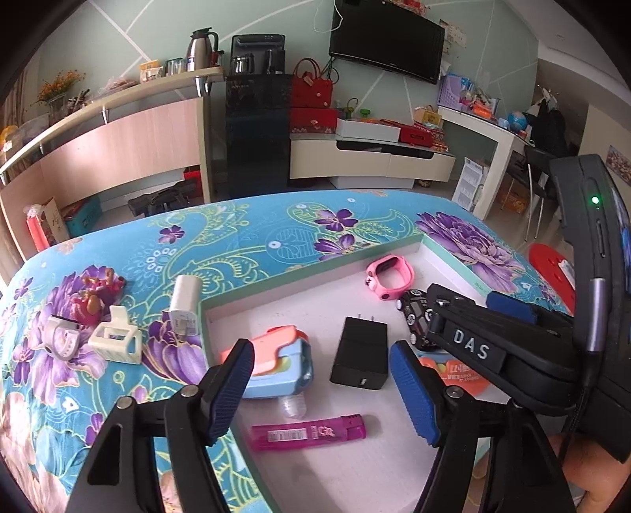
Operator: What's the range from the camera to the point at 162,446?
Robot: Approx. 0.123 metres
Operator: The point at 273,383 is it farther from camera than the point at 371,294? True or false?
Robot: False
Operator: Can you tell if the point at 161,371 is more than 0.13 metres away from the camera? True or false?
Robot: True
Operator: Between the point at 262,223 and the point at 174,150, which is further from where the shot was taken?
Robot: The point at 174,150
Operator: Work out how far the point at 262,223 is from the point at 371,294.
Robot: Approx. 0.187 metres
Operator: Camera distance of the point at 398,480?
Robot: Approx. 0.125 metres
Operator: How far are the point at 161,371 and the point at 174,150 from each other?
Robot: Approx. 1.339 metres
